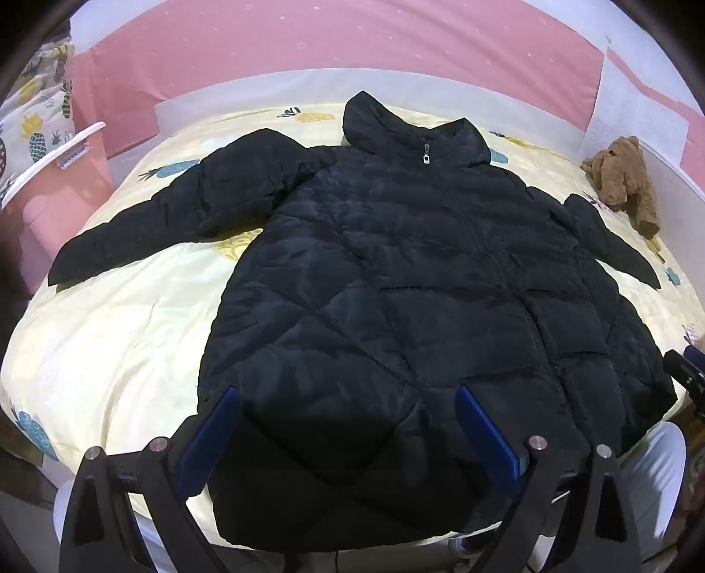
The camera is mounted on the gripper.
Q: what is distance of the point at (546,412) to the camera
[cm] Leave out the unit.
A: 12.6
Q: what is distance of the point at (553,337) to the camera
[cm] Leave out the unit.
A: 17.5
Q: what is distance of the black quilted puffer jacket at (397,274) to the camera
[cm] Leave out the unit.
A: 21.2
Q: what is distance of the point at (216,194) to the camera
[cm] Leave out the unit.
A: 25.4
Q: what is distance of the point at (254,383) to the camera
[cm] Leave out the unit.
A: 13.9
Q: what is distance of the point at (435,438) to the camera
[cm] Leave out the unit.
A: 13.1
